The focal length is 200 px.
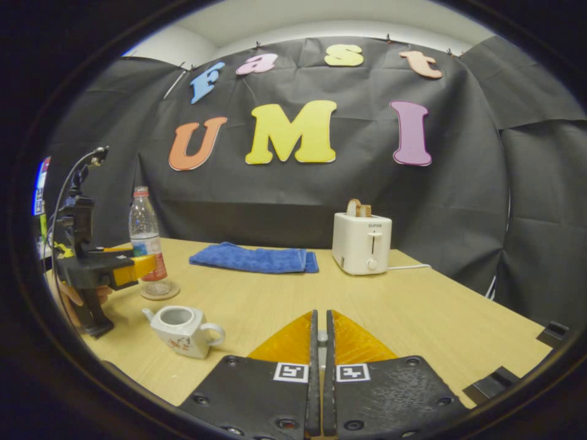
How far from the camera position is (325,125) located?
675mm

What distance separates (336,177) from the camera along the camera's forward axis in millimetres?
677

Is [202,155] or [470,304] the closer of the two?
[470,304]

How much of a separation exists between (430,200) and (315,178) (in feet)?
1.453

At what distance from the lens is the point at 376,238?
450 mm

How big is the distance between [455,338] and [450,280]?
0.272m

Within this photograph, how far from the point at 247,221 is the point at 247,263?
0.266 m

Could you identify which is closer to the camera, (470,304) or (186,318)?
(186,318)

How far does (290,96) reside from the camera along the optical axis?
704 millimetres

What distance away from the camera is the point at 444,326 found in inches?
7.65

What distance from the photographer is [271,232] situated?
0.743 meters

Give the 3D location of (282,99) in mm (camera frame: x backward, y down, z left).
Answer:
(-713, -599, 73)

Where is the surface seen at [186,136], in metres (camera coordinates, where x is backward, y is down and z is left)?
(-0.800, -0.467, 0.556)

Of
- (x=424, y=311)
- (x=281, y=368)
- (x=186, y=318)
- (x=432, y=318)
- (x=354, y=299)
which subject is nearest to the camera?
(x=281, y=368)

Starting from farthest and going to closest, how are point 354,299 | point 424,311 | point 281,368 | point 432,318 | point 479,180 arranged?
point 479,180
point 354,299
point 424,311
point 432,318
point 281,368

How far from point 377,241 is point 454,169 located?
1.554 feet

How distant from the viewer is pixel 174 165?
80.2 cm

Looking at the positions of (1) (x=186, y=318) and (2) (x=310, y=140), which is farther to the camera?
(2) (x=310, y=140)

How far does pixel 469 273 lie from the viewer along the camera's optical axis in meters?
0.492

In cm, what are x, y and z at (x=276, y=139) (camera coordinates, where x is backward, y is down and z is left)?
(-72.7, -36.3, 8.0)

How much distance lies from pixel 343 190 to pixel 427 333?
578mm

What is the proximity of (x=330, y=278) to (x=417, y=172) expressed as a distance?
20.68 inches

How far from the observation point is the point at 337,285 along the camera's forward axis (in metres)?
0.416
